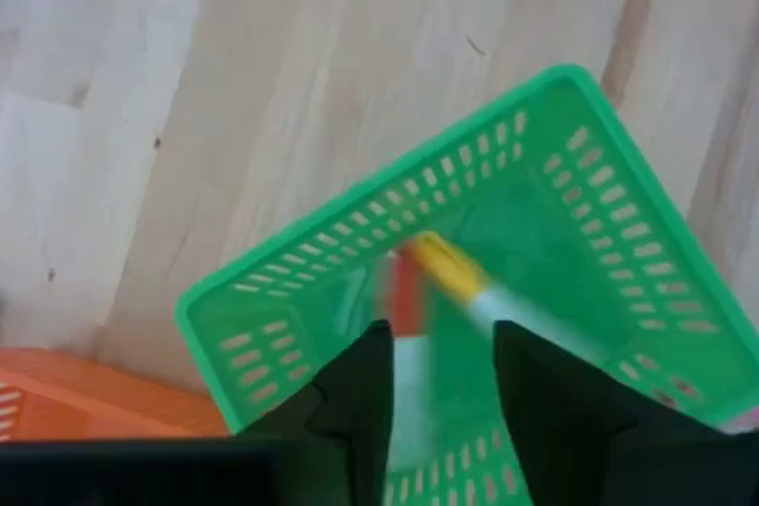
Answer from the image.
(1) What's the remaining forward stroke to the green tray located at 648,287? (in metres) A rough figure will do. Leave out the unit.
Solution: 0.05
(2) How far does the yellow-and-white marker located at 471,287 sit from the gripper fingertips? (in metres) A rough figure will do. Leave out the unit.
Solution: 0.07
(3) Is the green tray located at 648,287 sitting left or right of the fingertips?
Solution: right
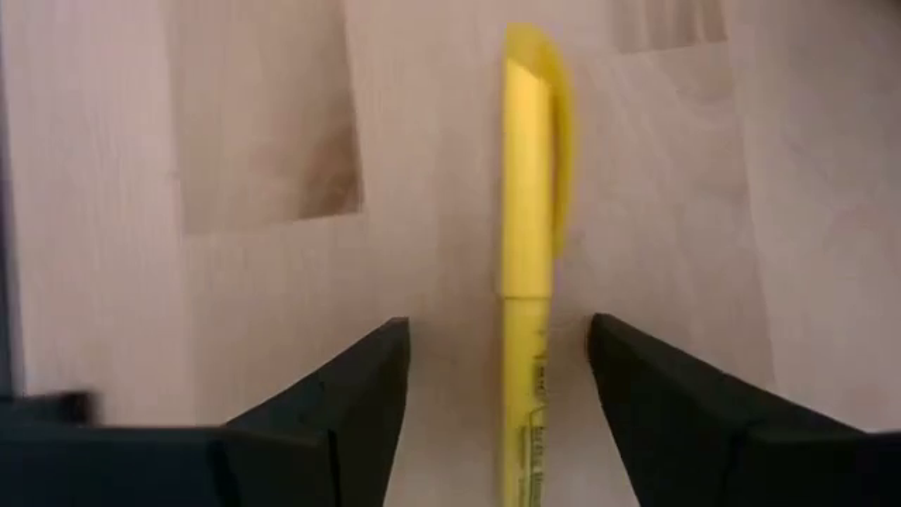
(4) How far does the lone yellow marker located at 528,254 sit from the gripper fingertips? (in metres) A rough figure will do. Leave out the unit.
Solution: 0.02
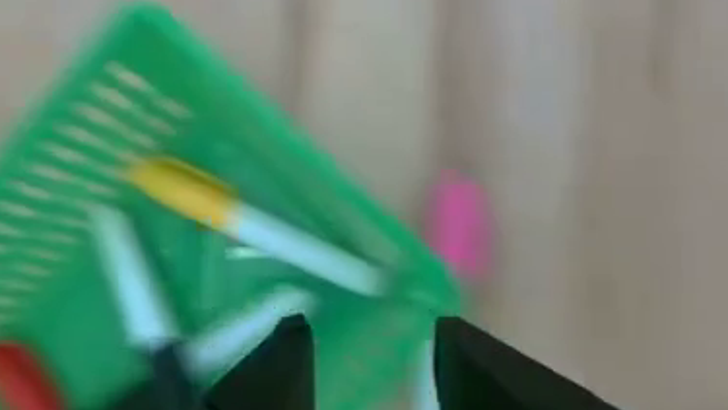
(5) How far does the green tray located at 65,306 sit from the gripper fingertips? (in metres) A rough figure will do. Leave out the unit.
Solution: 0.14
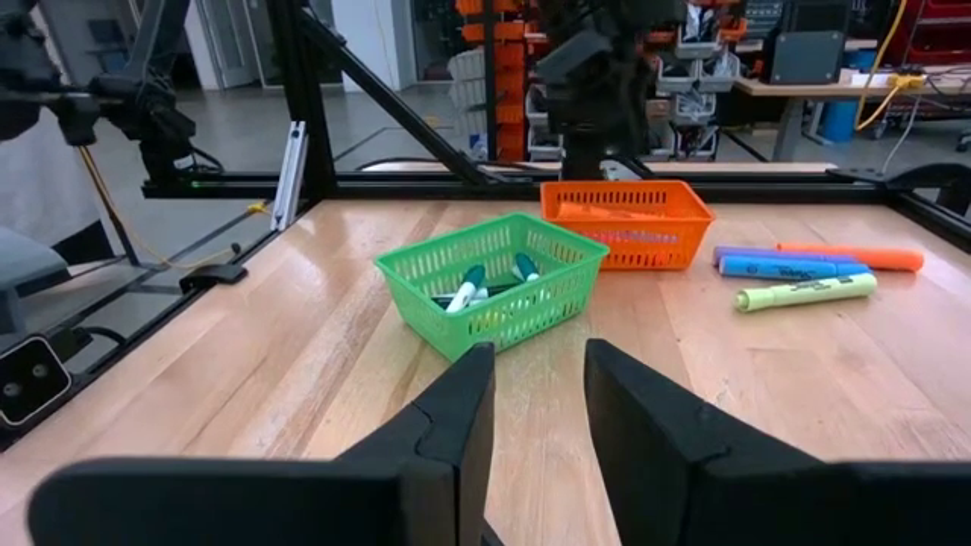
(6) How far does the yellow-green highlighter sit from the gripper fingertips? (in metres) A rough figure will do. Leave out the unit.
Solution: 0.37
